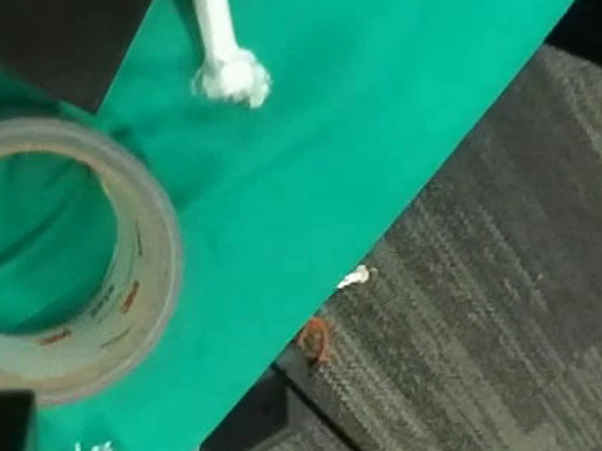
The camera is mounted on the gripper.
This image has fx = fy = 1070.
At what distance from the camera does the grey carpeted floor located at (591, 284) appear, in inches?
about 61.5 in
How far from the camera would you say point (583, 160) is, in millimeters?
about 1486 mm
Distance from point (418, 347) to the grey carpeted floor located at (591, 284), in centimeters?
about 26.4 cm
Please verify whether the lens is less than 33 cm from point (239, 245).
no
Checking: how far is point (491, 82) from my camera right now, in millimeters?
about 446 mm
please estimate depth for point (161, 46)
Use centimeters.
about 38.0 cm
